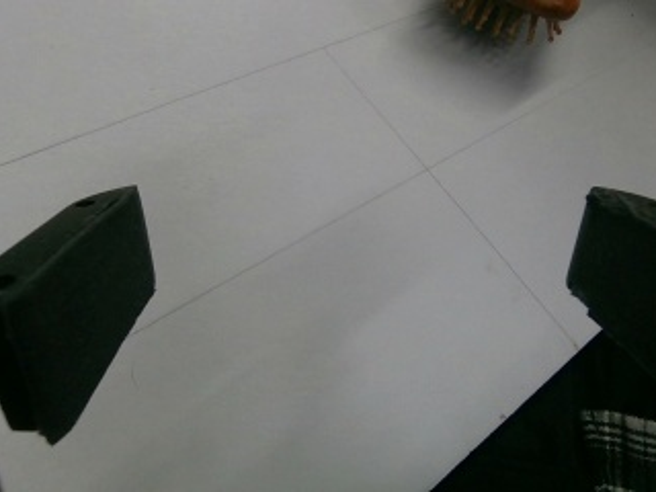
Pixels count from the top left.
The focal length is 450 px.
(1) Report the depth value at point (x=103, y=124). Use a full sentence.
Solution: From the look of it, point (x=103, y=124) is 20.4 cm from the camera.
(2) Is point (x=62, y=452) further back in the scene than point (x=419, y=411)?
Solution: Nope.
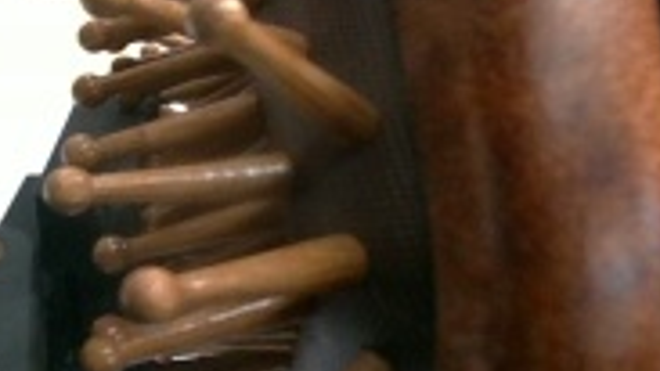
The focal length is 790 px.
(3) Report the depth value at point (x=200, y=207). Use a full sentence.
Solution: From the look of it, point (x=200, y=207) is 8.7 cm from the camera.
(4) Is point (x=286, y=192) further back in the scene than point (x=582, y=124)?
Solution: Yep.
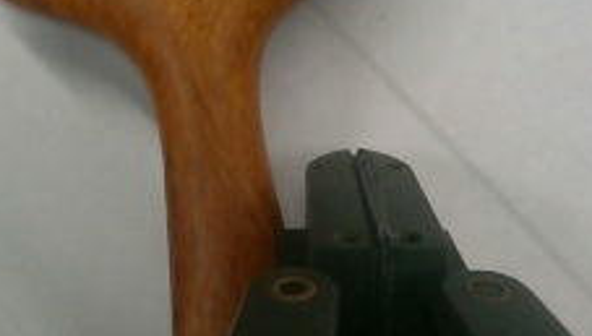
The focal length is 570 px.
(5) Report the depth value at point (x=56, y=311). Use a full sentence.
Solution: From the look of it, point (x=56, y=311) is 11.9 cm from the camera.
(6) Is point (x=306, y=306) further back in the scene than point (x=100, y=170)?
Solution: Nope.
